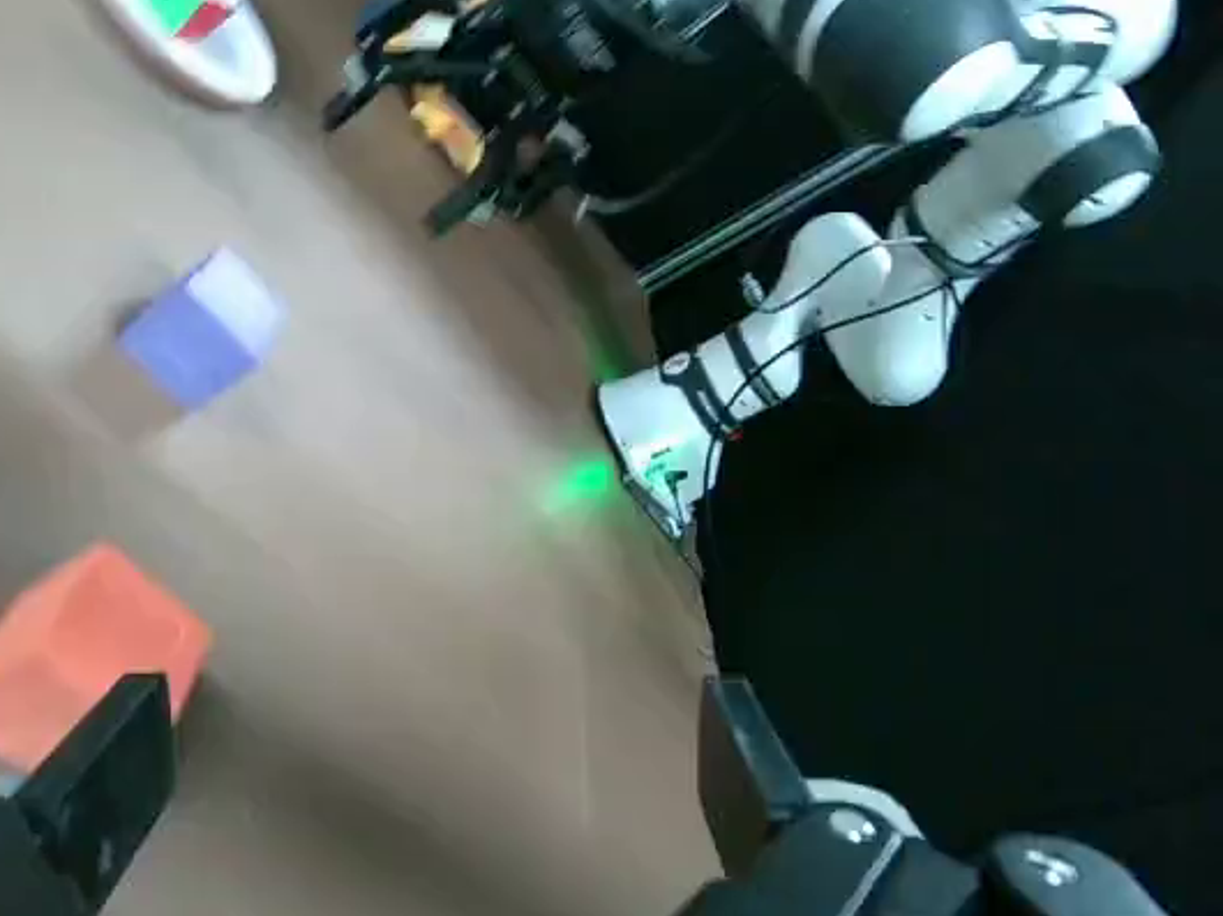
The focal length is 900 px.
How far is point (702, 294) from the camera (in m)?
1.68
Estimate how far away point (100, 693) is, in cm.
33.2
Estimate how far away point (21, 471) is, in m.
0.41
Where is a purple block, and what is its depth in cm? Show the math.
Position in the image: (211, 328)
Opposite edges: (152, 377), (264, 284)
Size in the image = √((264 − 152)² + (377 − 284)²) = 146 px
Real size ≈ 8.3 cm
Depth = focal length × real size / size in the image = 900 × 8.3 / 146 = 51.2 cm
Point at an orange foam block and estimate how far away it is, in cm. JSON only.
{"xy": [98, 619], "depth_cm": 34.5}
